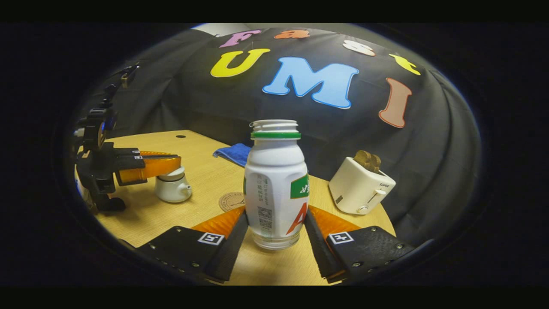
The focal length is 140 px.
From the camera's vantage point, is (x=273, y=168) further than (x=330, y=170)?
No

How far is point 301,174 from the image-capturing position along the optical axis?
105 millimetres

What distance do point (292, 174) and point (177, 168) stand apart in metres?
0.194

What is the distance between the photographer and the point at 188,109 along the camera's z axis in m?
0.695

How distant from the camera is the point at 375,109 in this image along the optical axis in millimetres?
380

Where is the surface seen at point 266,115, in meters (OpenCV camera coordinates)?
(-0.020, -0.247, 0.547)

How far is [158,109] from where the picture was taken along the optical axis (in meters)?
0.652

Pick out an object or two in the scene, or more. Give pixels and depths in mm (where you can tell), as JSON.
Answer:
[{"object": "lid", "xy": [176, 171], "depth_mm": 191}, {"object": "coaster", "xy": [231, 201]}, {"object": "open white bottle", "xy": [276, 184], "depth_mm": 100}, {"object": "small white teapot", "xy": [173, 189], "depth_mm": 191}]

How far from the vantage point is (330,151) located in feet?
1.644

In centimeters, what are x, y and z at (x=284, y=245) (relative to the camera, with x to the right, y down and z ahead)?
(1.4, 9.1, 12.5)

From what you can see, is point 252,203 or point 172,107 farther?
point 172,107

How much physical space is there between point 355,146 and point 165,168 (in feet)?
1.859

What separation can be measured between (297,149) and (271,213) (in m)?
0.061

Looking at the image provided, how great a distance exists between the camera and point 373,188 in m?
0.281

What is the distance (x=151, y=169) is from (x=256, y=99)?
52.7cm

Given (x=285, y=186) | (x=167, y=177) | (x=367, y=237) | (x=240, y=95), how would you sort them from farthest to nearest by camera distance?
1. (x=240, y=95)
2. (x=167, y=177)
3. (x=285, y=186)
4. (x=367, y=237)

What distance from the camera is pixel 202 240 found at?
6.7cm

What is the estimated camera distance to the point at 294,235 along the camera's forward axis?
0.125 metres
